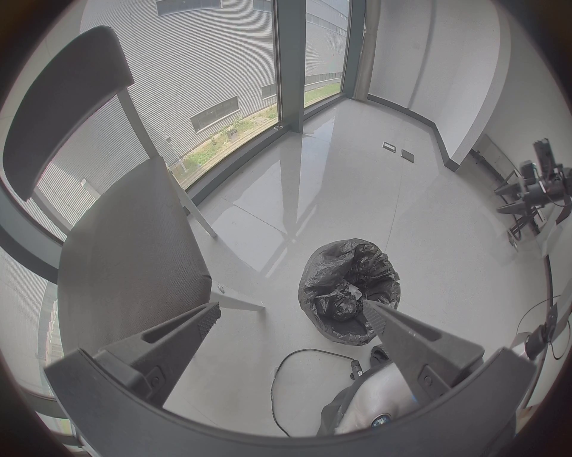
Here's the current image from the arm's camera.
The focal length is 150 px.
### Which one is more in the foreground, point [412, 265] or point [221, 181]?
point [412, 265]

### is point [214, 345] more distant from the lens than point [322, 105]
No.

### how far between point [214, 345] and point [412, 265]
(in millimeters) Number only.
864

